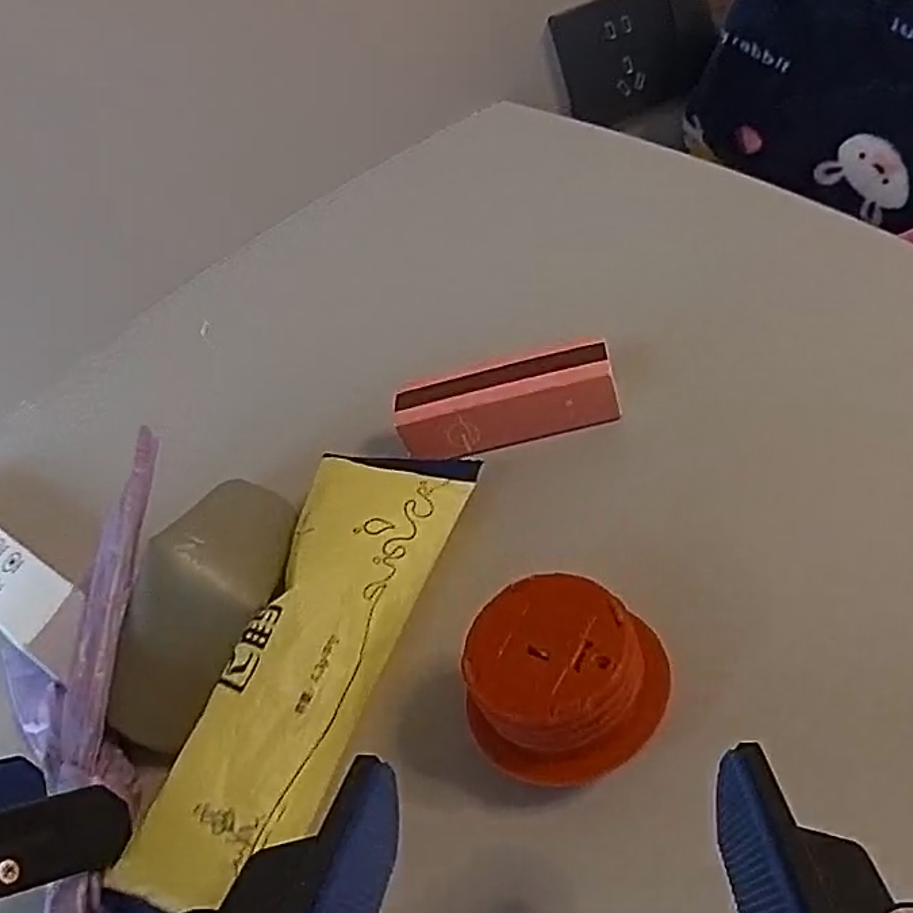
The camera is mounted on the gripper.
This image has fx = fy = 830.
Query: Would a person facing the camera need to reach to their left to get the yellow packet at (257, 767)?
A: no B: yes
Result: A
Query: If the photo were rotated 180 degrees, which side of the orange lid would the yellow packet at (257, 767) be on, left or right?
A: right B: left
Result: A
